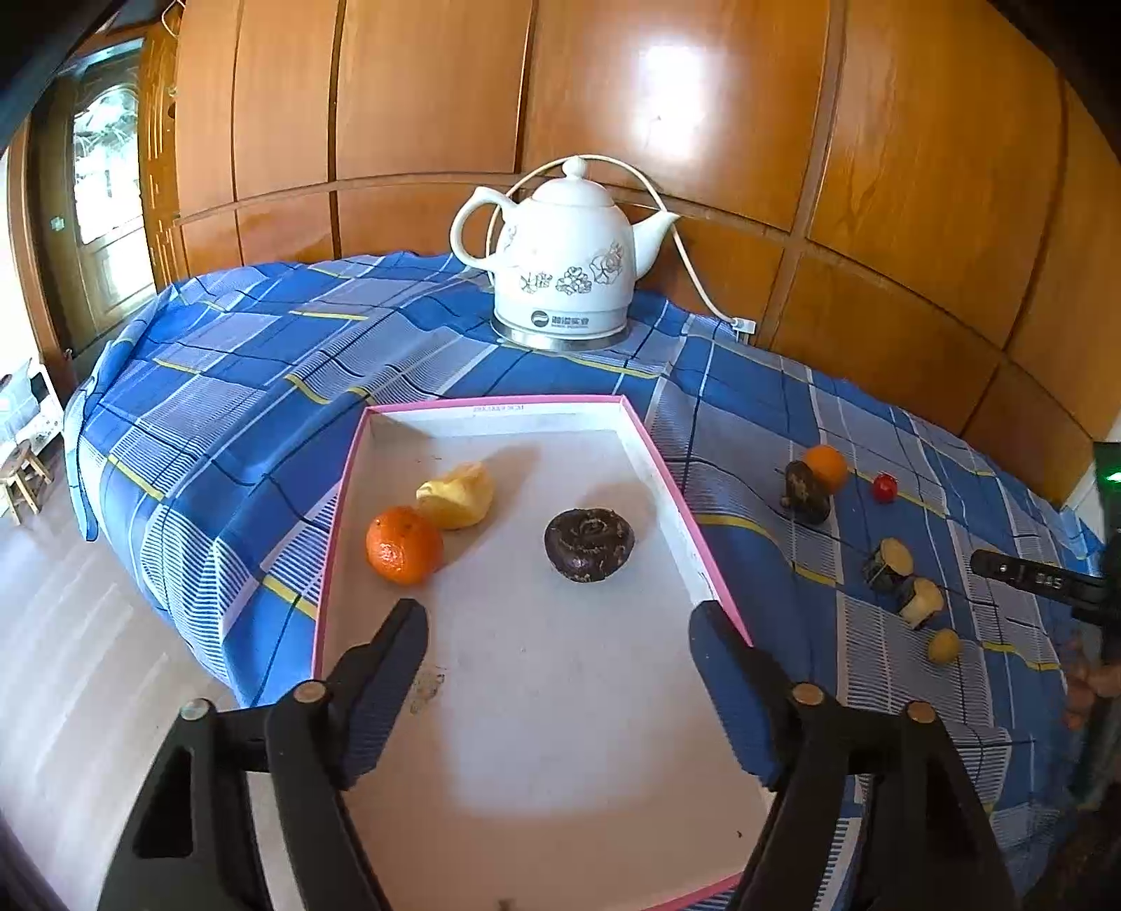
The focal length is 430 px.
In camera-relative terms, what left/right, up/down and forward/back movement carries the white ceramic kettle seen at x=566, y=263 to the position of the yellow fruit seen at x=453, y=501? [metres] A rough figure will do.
0.06 metres to the left, then 0.21 metres down, then 0.14 metres back
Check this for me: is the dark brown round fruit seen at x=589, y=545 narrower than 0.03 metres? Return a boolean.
False
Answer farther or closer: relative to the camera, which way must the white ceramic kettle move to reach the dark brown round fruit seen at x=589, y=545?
Closer
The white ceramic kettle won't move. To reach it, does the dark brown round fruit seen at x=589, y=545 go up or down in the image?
Up
